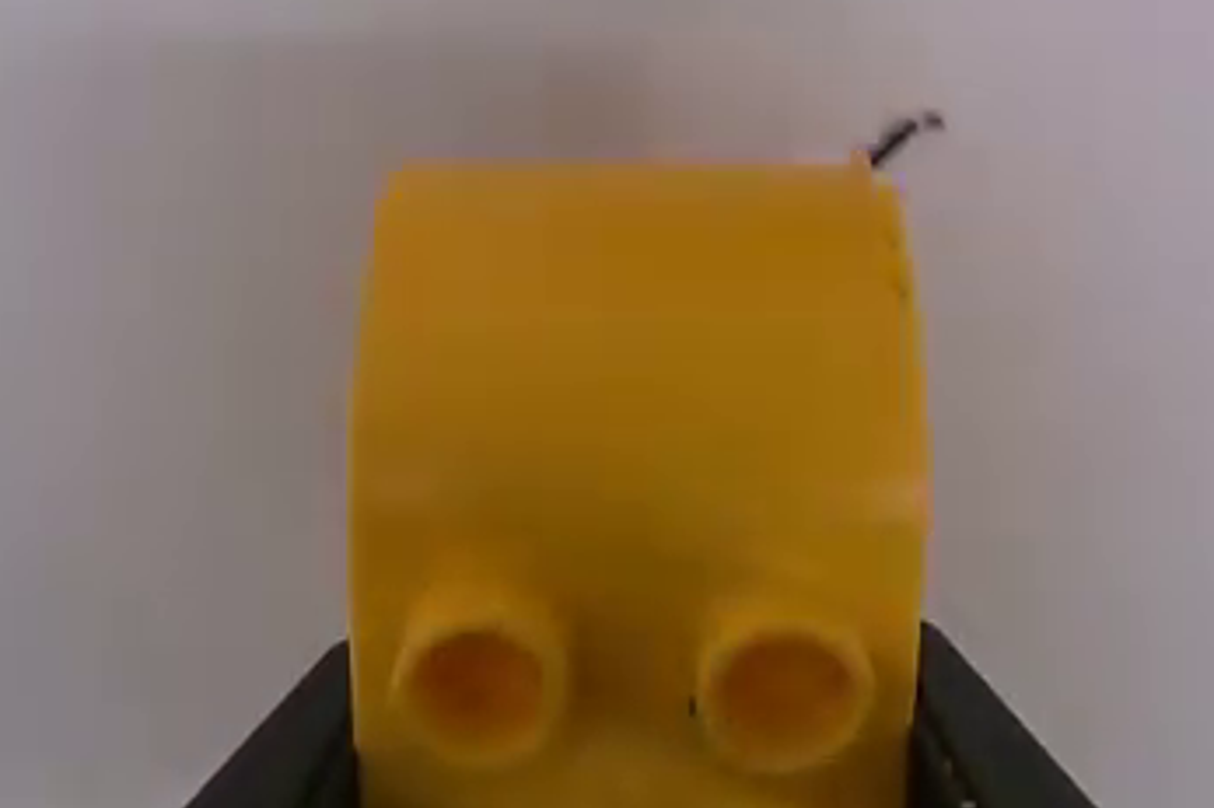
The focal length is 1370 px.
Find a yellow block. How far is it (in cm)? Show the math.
Pixel: (641, 410)
Opposite edges: (355, 601), (918, 601)
Apparent size = 918 - 355 = 563 px
Real size ≈ 3.0 cm
Depth = focal length · real size / apparent size = 1370 · 3.0 / 563 = 7.3 cm
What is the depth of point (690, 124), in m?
0.105
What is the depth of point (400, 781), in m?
0.075
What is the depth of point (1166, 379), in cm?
11.0
